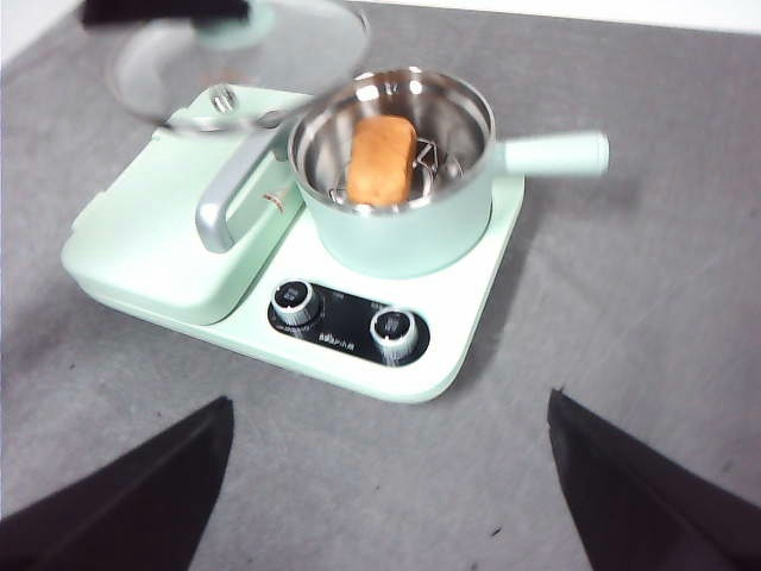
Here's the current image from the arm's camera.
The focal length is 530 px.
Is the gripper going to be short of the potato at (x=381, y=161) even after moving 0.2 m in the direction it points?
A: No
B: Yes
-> B
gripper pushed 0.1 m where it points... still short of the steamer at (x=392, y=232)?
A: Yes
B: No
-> A
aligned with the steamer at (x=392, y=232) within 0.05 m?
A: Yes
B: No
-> A
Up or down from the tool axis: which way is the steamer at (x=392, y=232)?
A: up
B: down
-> B
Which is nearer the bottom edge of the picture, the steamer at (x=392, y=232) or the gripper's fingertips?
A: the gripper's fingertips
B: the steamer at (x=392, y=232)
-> A
